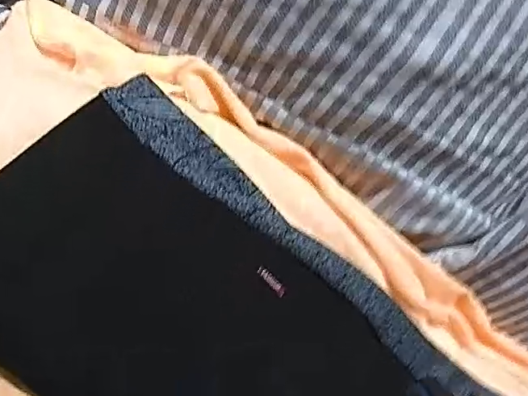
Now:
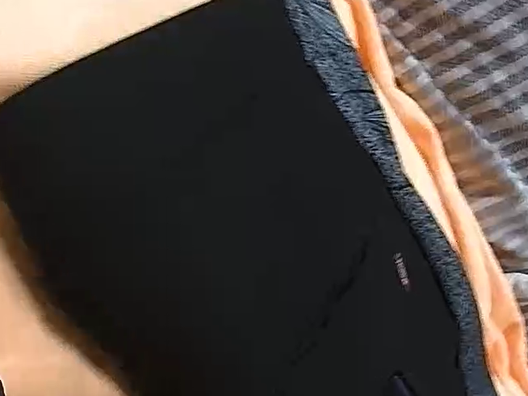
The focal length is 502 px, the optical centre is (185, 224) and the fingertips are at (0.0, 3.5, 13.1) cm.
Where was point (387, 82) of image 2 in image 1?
[252, 127]
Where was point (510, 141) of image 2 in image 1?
[375, 138]
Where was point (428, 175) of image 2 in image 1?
[313, 193]
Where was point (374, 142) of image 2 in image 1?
[215, 186]
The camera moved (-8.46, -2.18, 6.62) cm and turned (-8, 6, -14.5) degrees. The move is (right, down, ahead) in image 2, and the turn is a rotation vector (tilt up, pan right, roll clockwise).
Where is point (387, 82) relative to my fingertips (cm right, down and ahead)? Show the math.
Same point in image 1: (252, 127)
Lens distortion: too large to triangulate
Depth ≈ 25.9 cm
Right of the camera ≈ 11.4 cm
Down from the camera ≈ -8.0 cm
Offset = (right, down, depth) − fingertips = (11.4, -8.0, 25.9) − (0.0, 3.5, 13.1) = (11.4, -11.5, 12.8) cm
Would closing now pinch that exact spot? no
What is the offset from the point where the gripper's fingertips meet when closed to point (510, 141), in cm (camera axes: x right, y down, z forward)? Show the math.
Same point in image 1: (375, 138)
Lens distortion: too large to triangulate
Depth ≈ 25.2 cm
Right of the camera ≈ 19.5 cm
Down from the camera ≈ -5.0 cm
Offset = (right, down, depth) − fingertips = (19.5, -5.0, 25.2) − (0.0, 3.5, 13.1) = (19.5, -8.5, 12.1) cm
Would closing now pinch that exact spot? no
